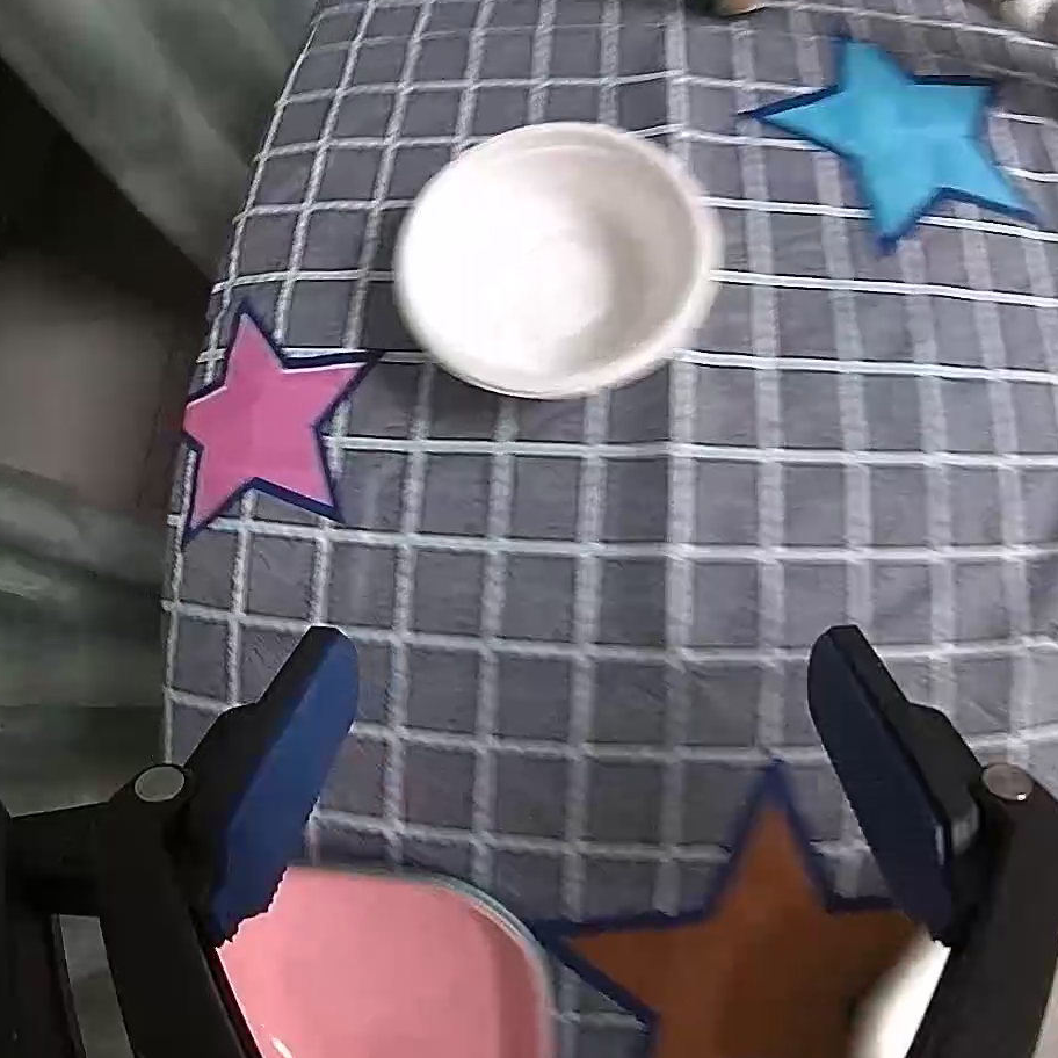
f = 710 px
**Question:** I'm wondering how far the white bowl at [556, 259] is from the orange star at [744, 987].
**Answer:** 33.2 centimetres

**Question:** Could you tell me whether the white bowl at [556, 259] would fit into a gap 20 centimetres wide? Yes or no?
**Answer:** Yes

